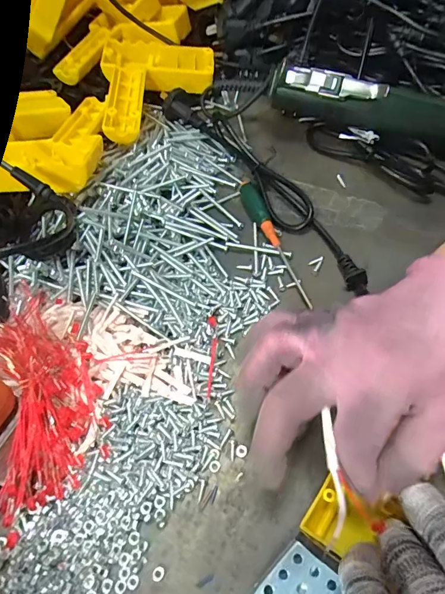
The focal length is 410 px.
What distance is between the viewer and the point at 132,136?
0.384 meters

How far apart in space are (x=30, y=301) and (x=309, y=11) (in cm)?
41.0

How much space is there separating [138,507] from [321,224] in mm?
266

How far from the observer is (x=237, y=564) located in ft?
0.801

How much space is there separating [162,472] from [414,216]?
0.987ft

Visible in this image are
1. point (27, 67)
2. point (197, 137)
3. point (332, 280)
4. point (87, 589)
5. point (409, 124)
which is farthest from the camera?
point (27, 67)

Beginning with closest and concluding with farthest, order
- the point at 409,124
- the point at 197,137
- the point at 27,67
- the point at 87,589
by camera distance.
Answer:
1. the point at 87,589
2. the point at 409,124
3. the point at 197,137
4. the point at 27,67

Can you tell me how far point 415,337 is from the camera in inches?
7.72

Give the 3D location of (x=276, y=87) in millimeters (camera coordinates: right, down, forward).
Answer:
(51, -197, 386)

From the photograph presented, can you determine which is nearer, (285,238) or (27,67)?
(285,238)

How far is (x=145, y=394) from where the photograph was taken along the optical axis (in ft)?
0.939

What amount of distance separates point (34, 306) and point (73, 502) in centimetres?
15.3

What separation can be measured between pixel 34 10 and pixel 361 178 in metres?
0.416

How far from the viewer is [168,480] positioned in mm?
267

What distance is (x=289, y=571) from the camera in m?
0.217

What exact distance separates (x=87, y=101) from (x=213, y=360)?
30.4 centimetres

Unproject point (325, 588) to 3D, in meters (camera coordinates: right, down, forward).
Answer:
(0.053, 0.151, 0.213)

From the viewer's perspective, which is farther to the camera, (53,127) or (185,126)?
(185,126)

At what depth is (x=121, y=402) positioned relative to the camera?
11.45 inches

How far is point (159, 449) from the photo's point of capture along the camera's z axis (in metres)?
0.276

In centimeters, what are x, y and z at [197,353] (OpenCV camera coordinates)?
(-1.9, 4.2, 30.5)

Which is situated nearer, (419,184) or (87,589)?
(87,589)

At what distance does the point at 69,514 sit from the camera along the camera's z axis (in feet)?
0.852
